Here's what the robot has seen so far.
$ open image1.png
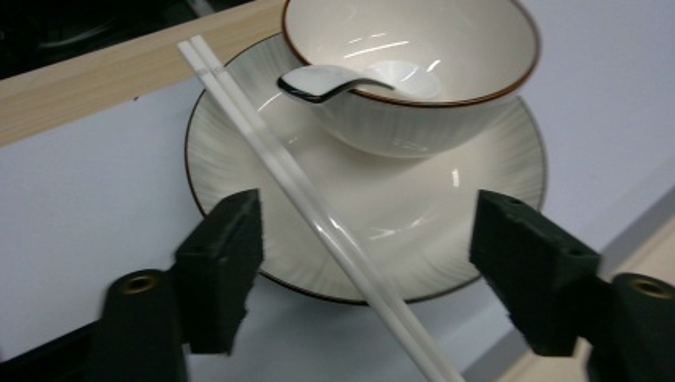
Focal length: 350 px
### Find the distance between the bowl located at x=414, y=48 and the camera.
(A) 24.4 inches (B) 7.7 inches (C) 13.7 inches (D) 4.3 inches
B

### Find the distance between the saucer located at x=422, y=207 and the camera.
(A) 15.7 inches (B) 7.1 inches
B

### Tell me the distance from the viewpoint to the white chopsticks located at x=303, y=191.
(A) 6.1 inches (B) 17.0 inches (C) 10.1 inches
A

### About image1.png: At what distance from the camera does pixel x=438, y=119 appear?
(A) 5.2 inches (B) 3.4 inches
A

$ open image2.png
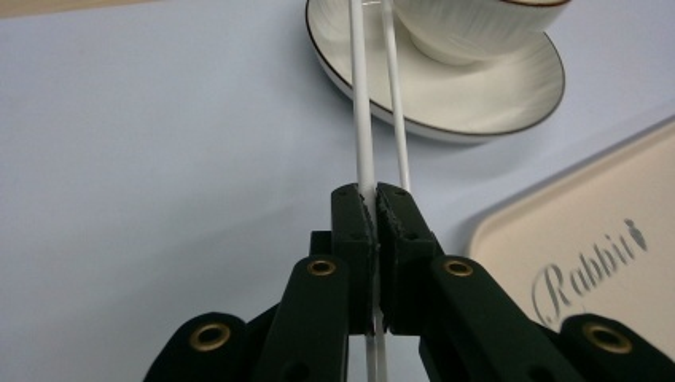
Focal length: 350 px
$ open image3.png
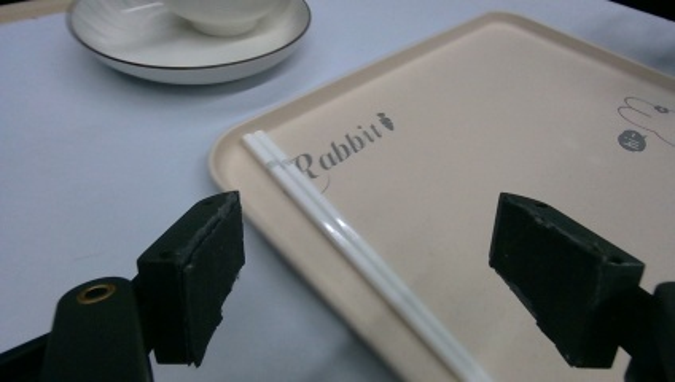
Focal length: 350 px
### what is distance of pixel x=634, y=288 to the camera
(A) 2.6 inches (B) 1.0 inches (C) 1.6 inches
A

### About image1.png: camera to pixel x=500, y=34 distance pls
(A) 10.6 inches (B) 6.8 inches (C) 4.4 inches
B

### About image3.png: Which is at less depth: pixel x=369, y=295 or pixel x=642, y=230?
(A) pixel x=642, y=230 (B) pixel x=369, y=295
B

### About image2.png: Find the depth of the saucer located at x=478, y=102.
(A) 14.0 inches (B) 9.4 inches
B

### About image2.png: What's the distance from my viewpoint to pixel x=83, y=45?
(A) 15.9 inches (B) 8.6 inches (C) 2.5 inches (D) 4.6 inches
B

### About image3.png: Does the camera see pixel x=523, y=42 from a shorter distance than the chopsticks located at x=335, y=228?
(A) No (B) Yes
A

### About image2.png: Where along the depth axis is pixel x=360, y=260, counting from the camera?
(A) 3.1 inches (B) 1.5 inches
A

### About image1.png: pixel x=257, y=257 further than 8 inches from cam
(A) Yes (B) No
B

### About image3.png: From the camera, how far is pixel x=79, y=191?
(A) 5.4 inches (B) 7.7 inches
B

